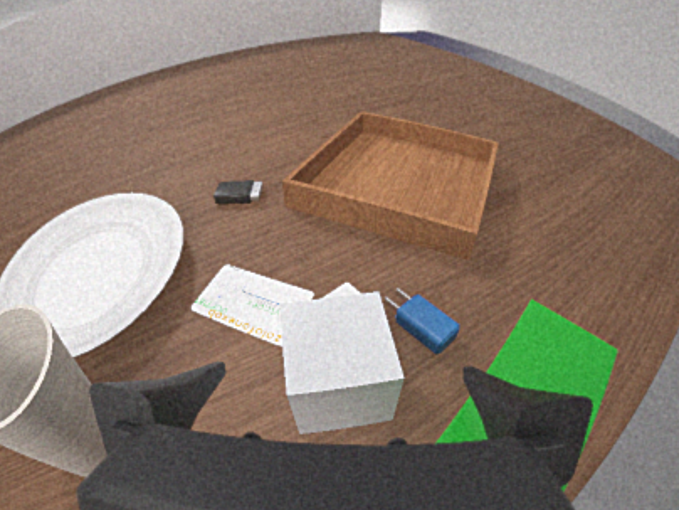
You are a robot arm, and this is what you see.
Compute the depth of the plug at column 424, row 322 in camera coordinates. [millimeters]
It's about 251 millimeters away.

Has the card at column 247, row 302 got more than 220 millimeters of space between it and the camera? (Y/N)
Y.

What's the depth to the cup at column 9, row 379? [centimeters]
Roughly 15.7 centimeters.

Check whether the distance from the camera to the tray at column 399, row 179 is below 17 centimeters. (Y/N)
N.

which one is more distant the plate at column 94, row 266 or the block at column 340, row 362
The plate lies farther out.

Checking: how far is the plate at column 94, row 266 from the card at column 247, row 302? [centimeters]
Approximately 16.8 centimeters.

